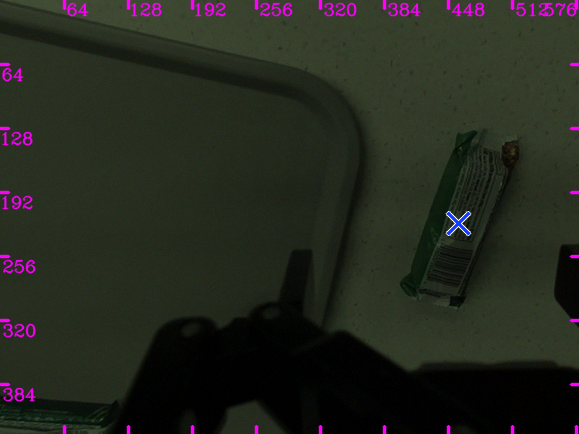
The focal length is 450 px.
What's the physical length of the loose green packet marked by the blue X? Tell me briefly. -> It's about 0.132 m long.
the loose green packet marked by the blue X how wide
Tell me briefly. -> My estimate is 0.041 m.
